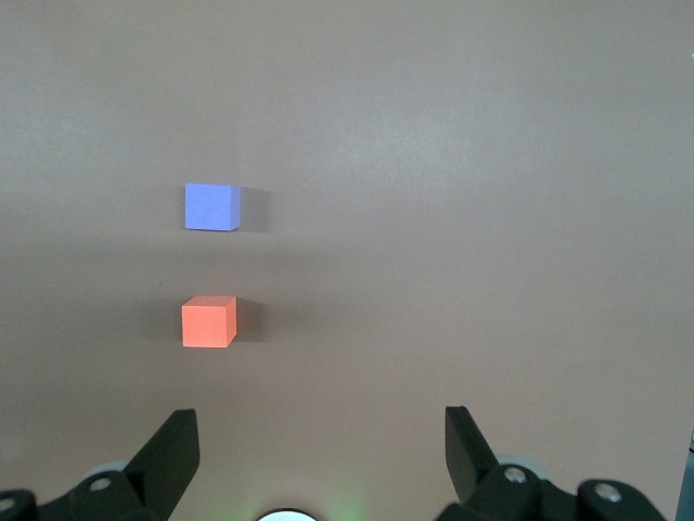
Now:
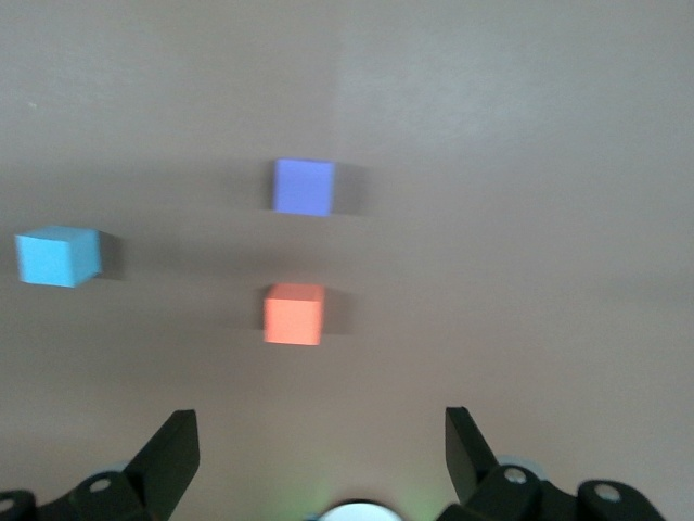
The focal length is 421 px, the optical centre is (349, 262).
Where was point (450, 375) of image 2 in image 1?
[360, 375]
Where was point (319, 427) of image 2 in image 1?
[244, 433]
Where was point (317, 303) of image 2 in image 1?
[230, 308]
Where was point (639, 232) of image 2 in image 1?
[508, 237]
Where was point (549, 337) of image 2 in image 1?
[445, 335]
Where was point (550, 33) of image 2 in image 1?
[411, 77]
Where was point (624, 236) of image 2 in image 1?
[496, 240]
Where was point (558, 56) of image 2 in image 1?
[420, 95]
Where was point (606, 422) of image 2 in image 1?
[508, 415]
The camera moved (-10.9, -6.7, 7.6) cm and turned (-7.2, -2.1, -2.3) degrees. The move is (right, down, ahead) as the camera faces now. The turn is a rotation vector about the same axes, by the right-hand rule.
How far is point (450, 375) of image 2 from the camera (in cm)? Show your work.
Same point in image 1: (360, 375)
Lens distortion: small
Corrected for the turn = (360, 375) rotated by (7.2, 2.1, 2.3) degrees = (372, 321)
Shift in x = 372 − 450 = -78 px
Pixels from centre = 372 − 349 = 23 px
Depth = (focal length × move right − pixels from centre × move ahead) ÷ shift = (421 × (-10.9) − 23 × 7.6) ÷ (-78) = (-4588.9 − 174.8) ÷ (-78) = -4763.7 ÷ (-78) = 61.1 cm
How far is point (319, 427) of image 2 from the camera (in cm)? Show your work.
Same point in image 1: (244, 433)
Lens distortion: small
Corrected for the turn = (244, 433) rotated by (7.2, 2.1, 2.3) degrees = (259, 369)
Shift in x = 259 − 319 = -60 px
Pixels from centre = 259 − 349 = -90 px
Depth = (focal length × move right − pixels from centre × move ahead) ÷ shift = (421 × (-10.9) − (-90) × 7.6) ÷ (-60) = (-4588.9 − (-684)) ÷ (-60) = -3904.9 ÷ (-60) = 65.1 cm
